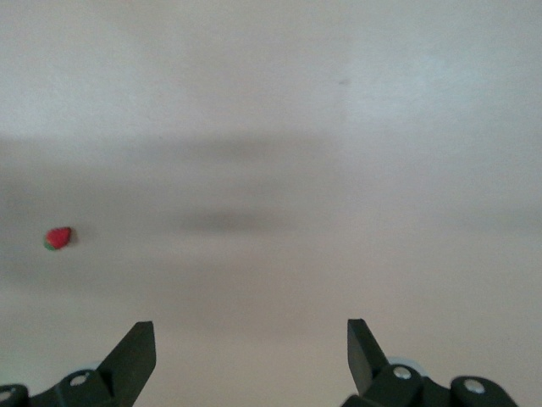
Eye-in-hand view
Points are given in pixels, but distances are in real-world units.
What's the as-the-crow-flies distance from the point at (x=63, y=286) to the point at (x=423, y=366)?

approximately 23.1 inches

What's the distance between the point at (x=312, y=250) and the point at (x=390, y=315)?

approximately 5.8 inches

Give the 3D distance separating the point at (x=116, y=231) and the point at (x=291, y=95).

approximately 13.0 inches

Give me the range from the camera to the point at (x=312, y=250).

approximately 18.2 inches

